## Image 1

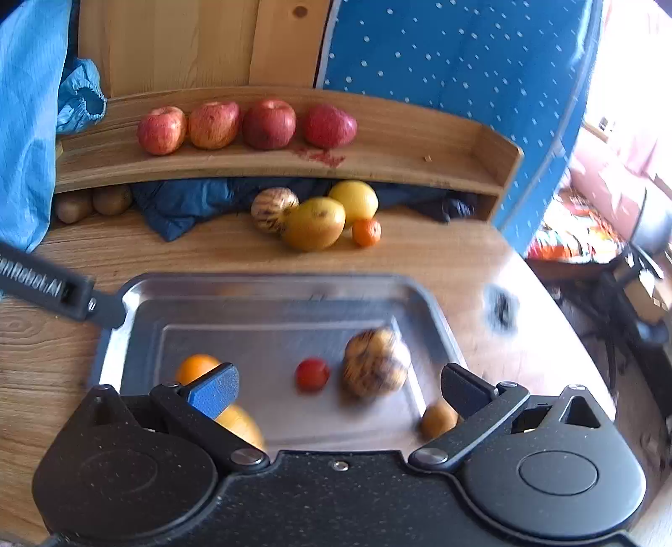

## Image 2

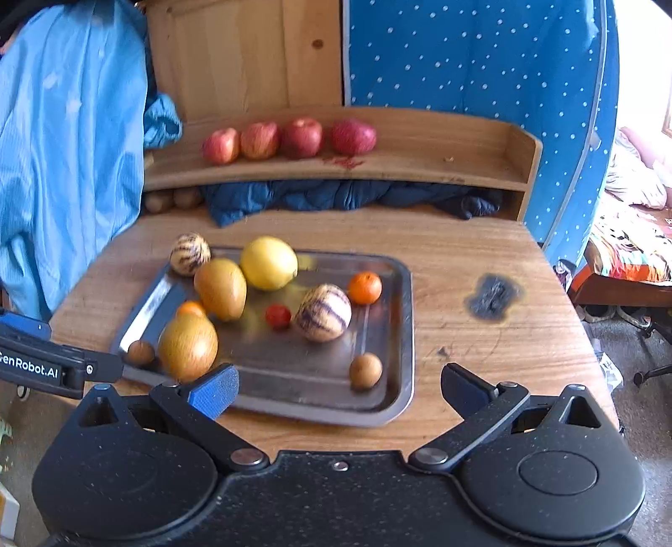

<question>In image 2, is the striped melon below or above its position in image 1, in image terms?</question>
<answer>below</answer>
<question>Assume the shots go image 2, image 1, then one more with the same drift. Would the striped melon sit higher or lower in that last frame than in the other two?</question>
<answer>higher</answer>
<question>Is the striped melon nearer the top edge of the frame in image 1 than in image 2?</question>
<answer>yes</answer>
